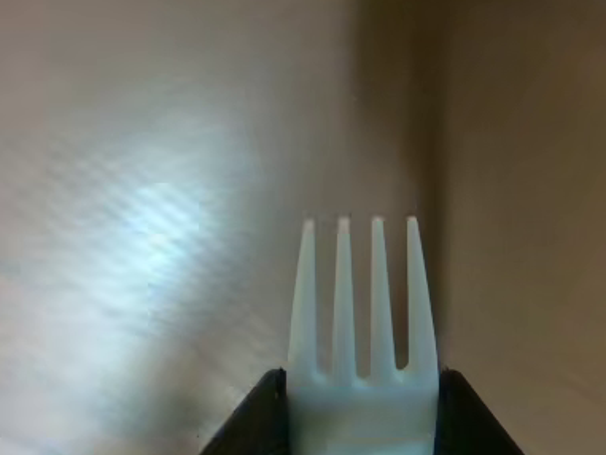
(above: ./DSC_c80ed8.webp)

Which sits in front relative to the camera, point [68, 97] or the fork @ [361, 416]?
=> The fork @ [361, 416]
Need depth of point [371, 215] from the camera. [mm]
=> About 194 mm
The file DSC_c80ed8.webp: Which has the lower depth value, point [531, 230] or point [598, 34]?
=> Point [598, 34]
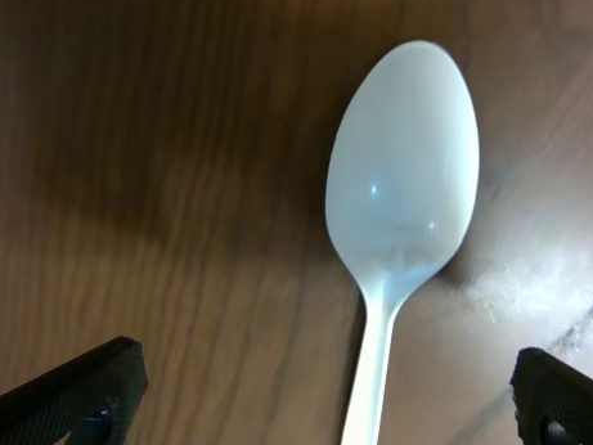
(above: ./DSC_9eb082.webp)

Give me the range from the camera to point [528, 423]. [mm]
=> About 86 mm
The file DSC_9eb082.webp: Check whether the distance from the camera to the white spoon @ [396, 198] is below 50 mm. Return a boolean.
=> False
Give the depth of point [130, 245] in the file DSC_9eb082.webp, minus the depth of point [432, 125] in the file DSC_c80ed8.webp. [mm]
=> -56 mm
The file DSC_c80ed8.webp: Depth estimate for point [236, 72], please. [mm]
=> About 177 mm
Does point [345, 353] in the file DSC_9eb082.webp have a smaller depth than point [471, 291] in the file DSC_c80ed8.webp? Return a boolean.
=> True
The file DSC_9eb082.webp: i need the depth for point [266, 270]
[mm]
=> About 122 mm
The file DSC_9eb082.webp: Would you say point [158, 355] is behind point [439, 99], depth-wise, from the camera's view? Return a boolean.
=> True
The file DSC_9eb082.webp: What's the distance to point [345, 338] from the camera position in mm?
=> About 125 mm
